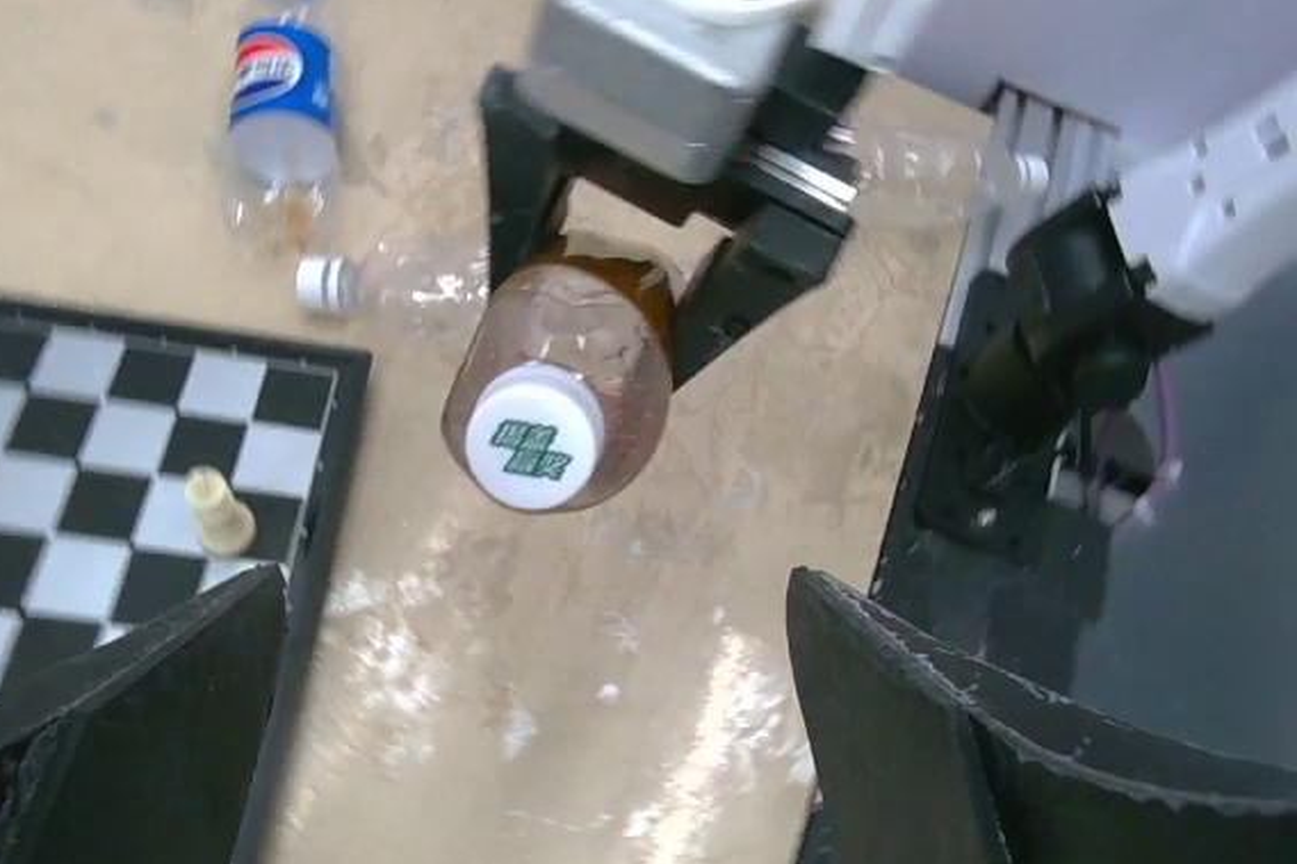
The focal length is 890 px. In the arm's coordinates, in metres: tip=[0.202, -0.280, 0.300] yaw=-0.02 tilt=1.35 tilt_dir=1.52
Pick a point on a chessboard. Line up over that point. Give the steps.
Chessboard: pixel (17, 441)
Where the gripper would land: (484, 802)
Error right in the image ~ -0.228 m
Error up in the image ~ 0.152 m
Image right, in the arm's axes = (cos(yaw), sin(yaw)) = (cos(-0.02), sin(-0.02)) = (1.000, -0.020)
Image up, in the arm's axes = (-sin(yaw), cos(yaw)) = (0.020, 1.000)
Move = error right * image right + error up * image up = -0.228 * (1.000, -0.020) + 0.152 * (0.020, 1.000) = (-0.225, 0.157) m
New position = tip + move = (0.202, -0.280) + (-0.225, 0.157) = (-0.023, -0.123) m
Distance to move = sqrt((-0.225)**2 + 0.157**2) = 0.274 m
Already lined up (within 0.02 m)? 0.274 >= 0.02, so no
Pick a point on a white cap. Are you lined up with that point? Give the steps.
White cap: pixel (534, 429)
Where the gripper would land: (484, 802)
Error right in the image ~ 0.001 m
Error up in the image ~ 0.045 m
Image right, in the arm's axes = (cos(yaw), sin(yaw)) = (cos(-0.02), sin(-0.02)) = (1.000, -0.020)
Image up, in the arm's axes = (-sin(yaw), cos(yaw)) = (0.020, 1.000)
Move = error right * image right + error up * image up = 0.001 * (1.000, -0.020) + 0.045 * (0.020, 1.000) = (0.002, 0.045) m
New position = tip + move = (0.202, -0.280) + (0.002, 0.045) = (0.204, -0.235) m
Distance to move = sqrt(0.002**2 + 0.045**2) = 0.045 m
Lined up (within 0.02 m)? 0.045 >= 0.02, so no
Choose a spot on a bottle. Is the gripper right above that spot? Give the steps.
Bottle: pixel (281, 149)
Where the gripper would land: (484, 802)
Error right in the image ~ -0.131 m
Error up in the image ~ 0.330 m
Image right, in the arm's axes = (cos(yaw), sin(yaw)) = (cos(-0.02), sin(-0.02)) = (1.000, -0.020)
Image up, in the arm's axes = (-sin(yaw), cos(yaw)) = (0.020, 1.000)
Move = error right * image right + error up * image up = -0.131 * (1.000, -0.020) + 0.330 * (0.020, 1.000) = (-0.124, 0.333) m
New position = tip + move = (0.202, -0.280) + (-0.124, 0.333) = (0.078, 0.053) m
Distance to move = sqrt((-0.124)**2 + 0.333**2) = 0.355 m
Lined up (within 0.02 m)? 0.355 >= 0.02, so no
